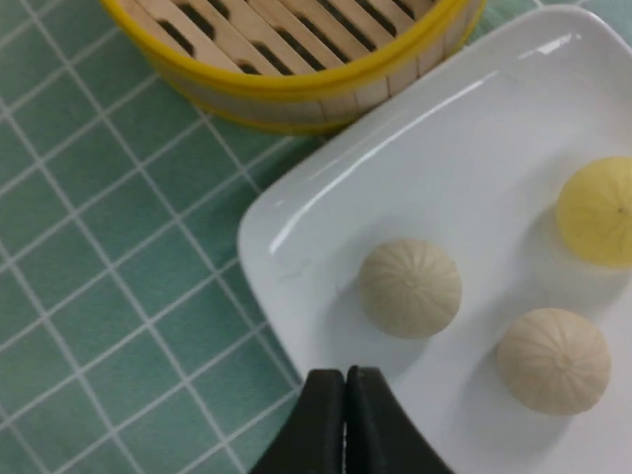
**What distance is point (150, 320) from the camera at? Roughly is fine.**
36 cm

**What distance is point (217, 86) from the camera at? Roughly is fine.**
32 cm

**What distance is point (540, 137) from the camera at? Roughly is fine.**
35 cm

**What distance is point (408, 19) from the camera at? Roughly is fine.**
34 cm

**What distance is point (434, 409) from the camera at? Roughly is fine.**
33 cm

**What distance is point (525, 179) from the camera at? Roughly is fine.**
35 cm

